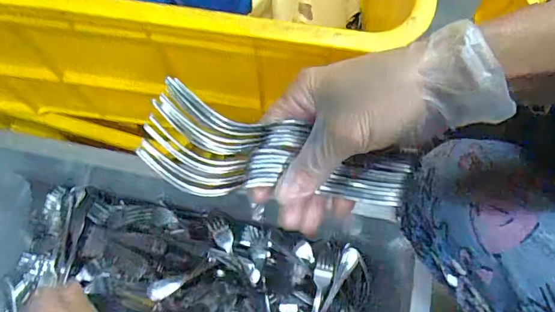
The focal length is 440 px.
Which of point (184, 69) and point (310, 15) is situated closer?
point (184, 69)

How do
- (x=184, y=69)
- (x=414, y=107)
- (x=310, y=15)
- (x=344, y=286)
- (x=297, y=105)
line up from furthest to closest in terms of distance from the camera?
(x=344, y=286) > (x=310, y=15) > (x=184, y=69) > (x=297, y=105) > (x=414, y=107)

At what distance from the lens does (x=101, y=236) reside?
60.8cm

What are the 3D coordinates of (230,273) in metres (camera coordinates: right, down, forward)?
(-0.066, 0.165, 0.616)

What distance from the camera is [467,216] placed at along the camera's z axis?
1.212ft

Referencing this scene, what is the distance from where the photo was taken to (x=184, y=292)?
60.4cm

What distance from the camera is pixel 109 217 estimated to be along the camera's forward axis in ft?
2.011

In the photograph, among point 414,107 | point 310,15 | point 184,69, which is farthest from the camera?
point 310,15

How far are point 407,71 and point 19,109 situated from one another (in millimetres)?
486

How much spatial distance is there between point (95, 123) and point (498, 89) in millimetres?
460

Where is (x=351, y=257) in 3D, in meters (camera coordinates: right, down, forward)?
(0.108, 0.150, 0.644)

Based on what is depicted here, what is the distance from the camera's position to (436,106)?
249 mm

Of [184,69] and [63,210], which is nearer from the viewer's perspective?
[184,69]

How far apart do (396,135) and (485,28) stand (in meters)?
0.076

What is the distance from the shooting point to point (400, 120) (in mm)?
253

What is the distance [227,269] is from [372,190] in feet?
1.208

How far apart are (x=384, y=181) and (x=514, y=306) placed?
6.11 inches

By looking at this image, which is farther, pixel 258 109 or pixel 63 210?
pixel 63 210

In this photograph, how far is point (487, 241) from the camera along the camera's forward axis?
357 mm

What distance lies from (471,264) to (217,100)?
272 mm

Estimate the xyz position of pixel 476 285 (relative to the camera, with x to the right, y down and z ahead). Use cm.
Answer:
(16.7, 11.0, 36.9)

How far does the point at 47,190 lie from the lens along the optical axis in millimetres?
623

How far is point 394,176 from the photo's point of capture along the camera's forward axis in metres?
0.303
